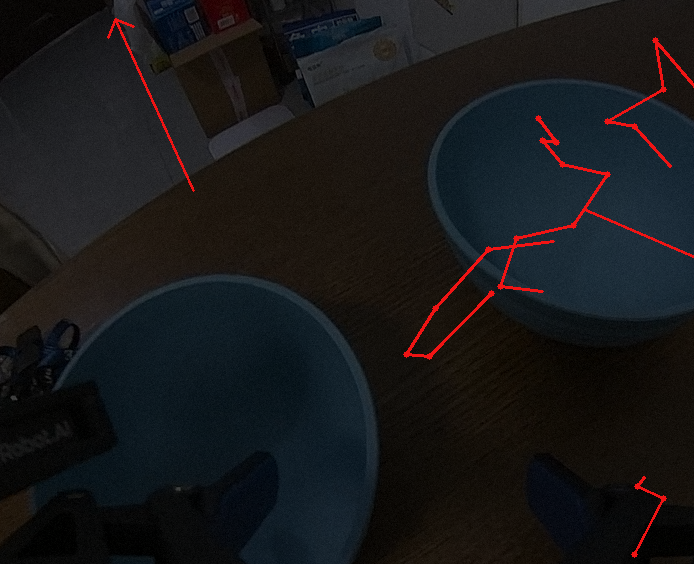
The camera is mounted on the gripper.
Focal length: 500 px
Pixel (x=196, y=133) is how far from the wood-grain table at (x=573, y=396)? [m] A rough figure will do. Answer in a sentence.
I get 1.87 meters.
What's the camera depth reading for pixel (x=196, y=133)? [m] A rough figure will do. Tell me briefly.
Roughly 1.83 meters.
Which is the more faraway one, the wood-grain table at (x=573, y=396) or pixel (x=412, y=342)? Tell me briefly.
Pixel (x=412, y=342).
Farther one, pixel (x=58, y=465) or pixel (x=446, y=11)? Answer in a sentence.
It's pixel (x=446, y=11).
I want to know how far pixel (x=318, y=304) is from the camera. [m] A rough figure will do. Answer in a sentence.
The depth is 0.28 meters.
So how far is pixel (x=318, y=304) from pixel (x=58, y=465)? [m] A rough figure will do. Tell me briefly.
0.19 meters or so.
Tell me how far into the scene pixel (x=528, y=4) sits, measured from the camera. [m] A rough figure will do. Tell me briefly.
About 0.87 meters from the camera.
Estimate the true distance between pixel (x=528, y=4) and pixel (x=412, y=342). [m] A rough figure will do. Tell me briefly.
Just about 0.93 meters.
